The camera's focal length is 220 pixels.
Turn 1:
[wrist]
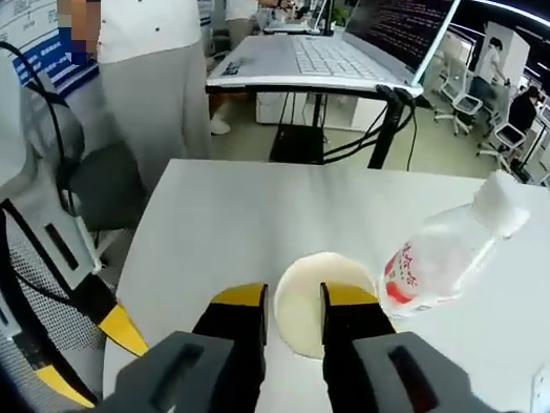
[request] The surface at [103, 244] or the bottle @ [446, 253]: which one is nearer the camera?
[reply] Closer: the bottle @ [446, 253]
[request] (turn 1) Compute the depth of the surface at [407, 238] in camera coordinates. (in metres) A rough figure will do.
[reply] It's about 0.24 m away.
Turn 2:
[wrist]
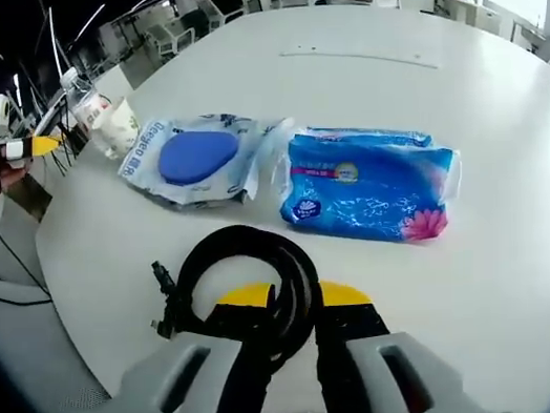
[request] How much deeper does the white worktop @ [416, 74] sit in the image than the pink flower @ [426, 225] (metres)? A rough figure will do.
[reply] Depth difference is 0.10 m.
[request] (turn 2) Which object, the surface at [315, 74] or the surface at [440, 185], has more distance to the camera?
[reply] Looks like the surface at [315, 74].
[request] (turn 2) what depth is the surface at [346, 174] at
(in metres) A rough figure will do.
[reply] 0.16 m or so.
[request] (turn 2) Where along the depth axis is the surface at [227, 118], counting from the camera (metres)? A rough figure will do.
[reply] Around 0.25 m.
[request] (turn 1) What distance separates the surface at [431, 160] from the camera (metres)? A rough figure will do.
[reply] I'd estimate 1.61 m.
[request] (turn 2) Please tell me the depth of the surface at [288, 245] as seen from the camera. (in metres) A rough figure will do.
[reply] Roughly 0.15 m from the viewpoint.
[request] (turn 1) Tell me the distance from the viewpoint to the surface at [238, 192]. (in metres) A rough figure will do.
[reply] Estimated at 0.28 m.
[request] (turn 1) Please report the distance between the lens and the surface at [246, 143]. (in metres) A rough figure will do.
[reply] Depth: 1.63 m.
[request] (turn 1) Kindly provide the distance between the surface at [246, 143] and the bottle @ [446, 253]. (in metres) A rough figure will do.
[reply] Roughly 1.65 m.
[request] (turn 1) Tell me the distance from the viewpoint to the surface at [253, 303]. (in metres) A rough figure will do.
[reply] The camera is 0.09 m from the surface at [253, 303].
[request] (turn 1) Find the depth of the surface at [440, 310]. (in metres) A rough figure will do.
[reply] I'd say 0.18 m.
